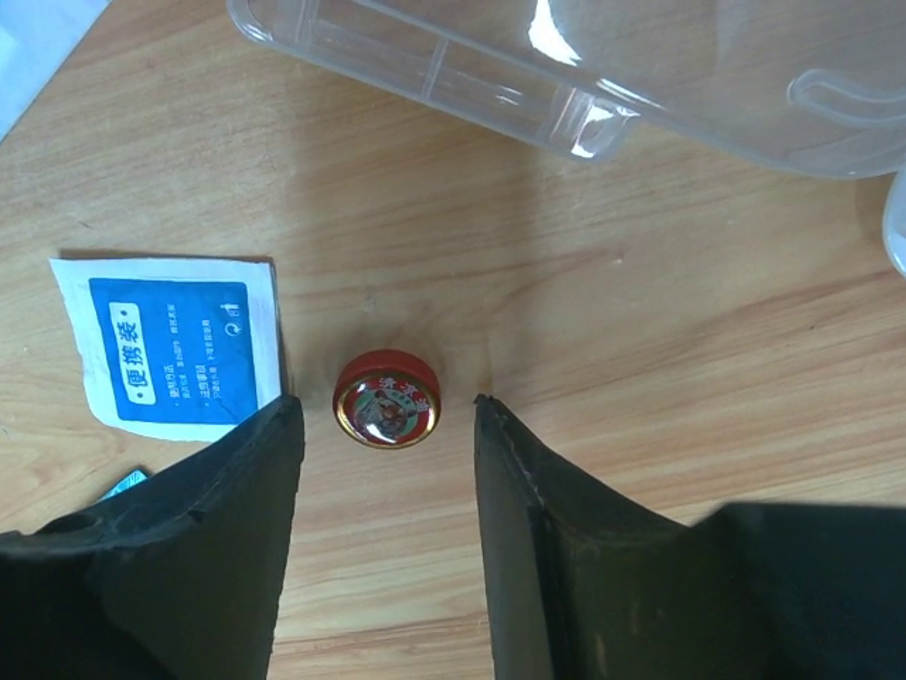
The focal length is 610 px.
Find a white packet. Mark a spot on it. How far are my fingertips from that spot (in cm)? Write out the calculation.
Where the fingertips would meet: at (381, 410), depth ≈ 14.9 cm
White packet: at (171, 318), depth ≈ 14.0 cm
Ahead = object depth − fingertip depth = 14.0 − 14.9 = -0.9 cm
Right of the fingertips ≈ -4.8 cm
Down from the fingertips ≈ -2.2 cm
Straight-line distance = √(ahead² + right² + down²) = √((-0.9)² + (-4.8)² + (-2.2)²) = 5.4 cm
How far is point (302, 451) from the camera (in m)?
0.148
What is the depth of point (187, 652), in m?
0.075
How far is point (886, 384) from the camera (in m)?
0.144
